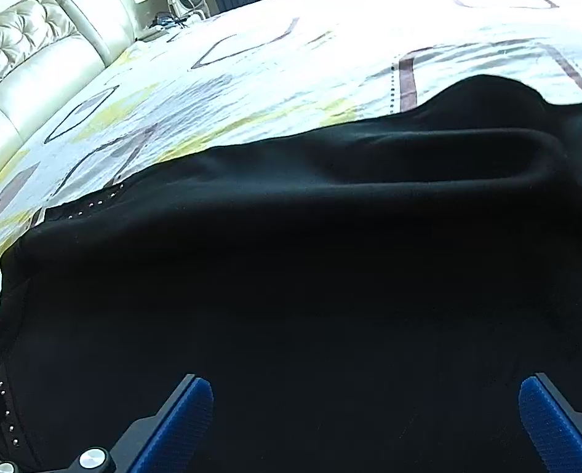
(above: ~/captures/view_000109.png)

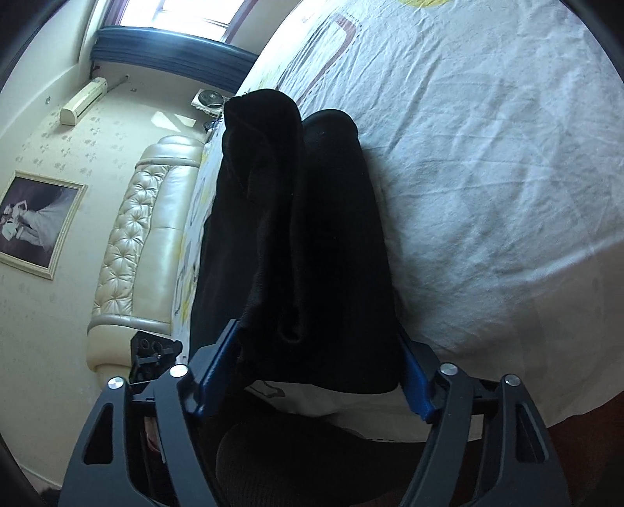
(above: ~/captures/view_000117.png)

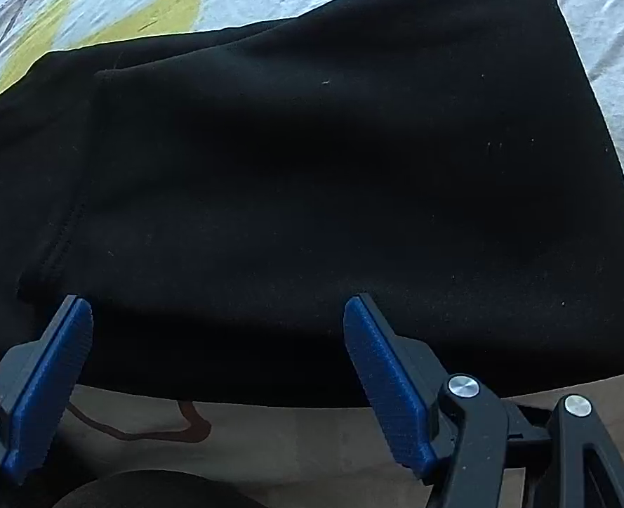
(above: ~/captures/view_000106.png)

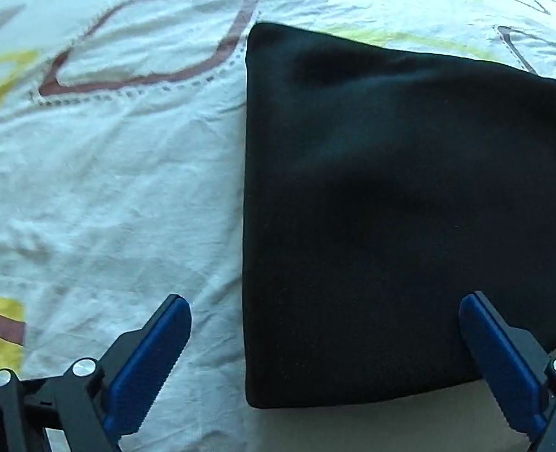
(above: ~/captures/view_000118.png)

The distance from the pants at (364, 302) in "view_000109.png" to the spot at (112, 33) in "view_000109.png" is 1.92 m.
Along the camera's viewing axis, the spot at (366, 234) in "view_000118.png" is 0.14 m out.
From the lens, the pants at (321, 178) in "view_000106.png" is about 0.16 m away.
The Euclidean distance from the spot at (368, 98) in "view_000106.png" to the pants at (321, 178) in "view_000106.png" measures 0.03 m.
